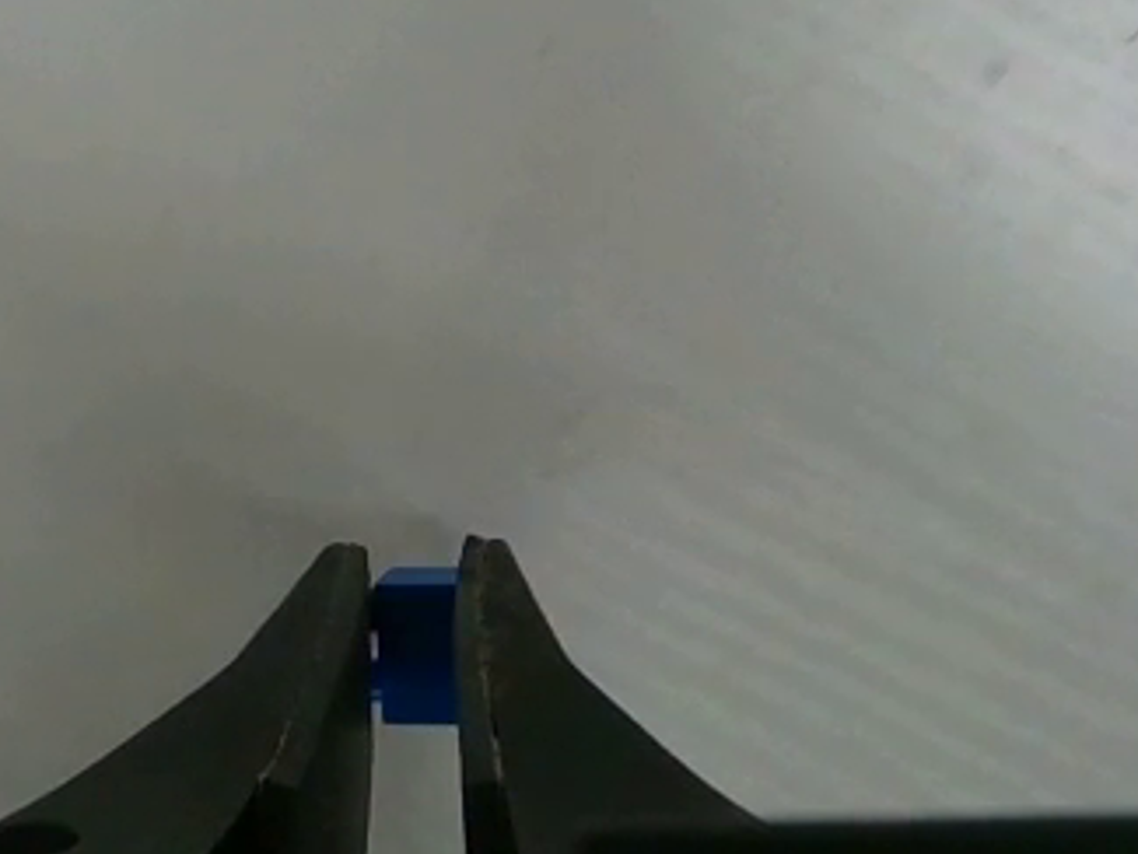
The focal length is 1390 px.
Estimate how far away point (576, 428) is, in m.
0.16
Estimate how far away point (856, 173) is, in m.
0.16
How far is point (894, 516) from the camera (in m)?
0.16
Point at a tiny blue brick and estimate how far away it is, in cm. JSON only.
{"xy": [411, 610], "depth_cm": 14.8}
